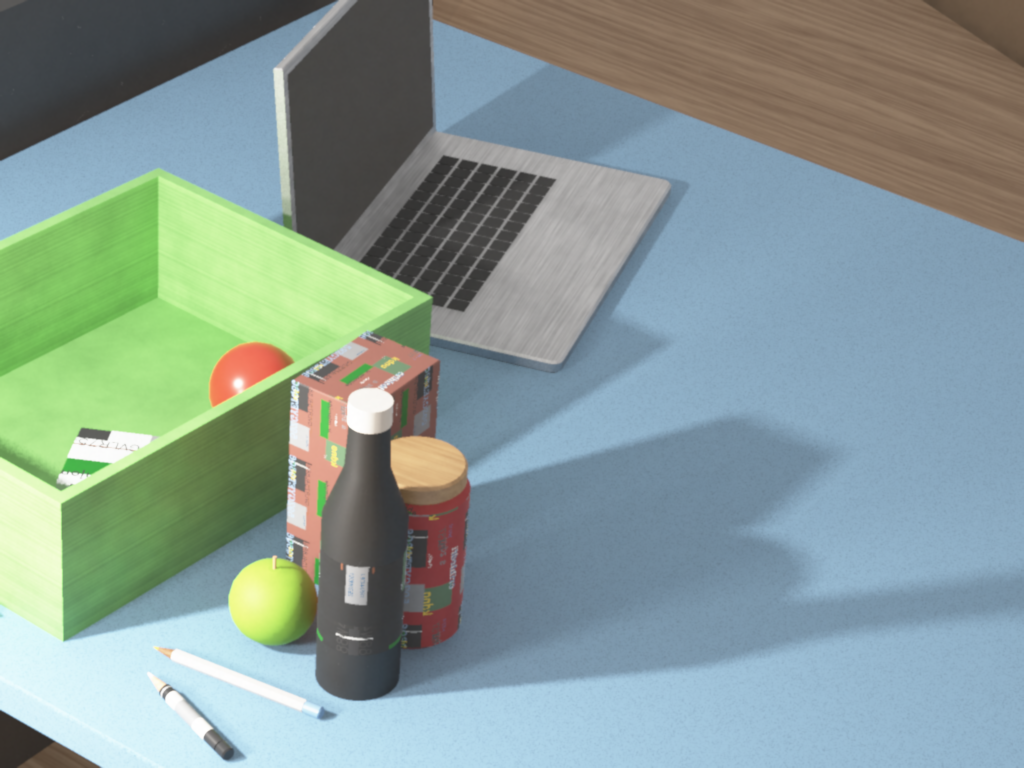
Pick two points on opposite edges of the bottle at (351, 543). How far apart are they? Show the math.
Real size: about 5.9 cm
Opposite edges: (320, 542), (406, 546)
Size in pixels = sqrt((406 - 320)^2 + (546 - 542)^2) = 86 px
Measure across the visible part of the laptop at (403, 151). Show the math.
Real size: about 35.6 cm
Opposite edges: (283, 59), (601, 303)
Size in pixels = sqrt((601 - 283)^2 + (303 - 59)^2) = 401 px
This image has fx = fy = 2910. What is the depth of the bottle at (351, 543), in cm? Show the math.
Distance from the camera = focal length * real size / size in pixels = 2910 * 5.9 / 86 = 199.6 cm
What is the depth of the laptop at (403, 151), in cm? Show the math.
Distance from the camera = focal length * real size / size in pixels = 2910 * 35.6 / 401 = 258.3 cm
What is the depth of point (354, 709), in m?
2.034
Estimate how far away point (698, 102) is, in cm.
458.0
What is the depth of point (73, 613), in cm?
207.3
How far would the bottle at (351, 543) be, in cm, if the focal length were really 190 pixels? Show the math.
Distance from the camera = focal length * real size / size in pixels = 190 * 5.9 / 86 = 13.0 cm
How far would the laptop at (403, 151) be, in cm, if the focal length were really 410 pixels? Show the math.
Distance from the camera = focal length * real size / size in pixels = 410 * 35.6 / 401 = 36.4 cm
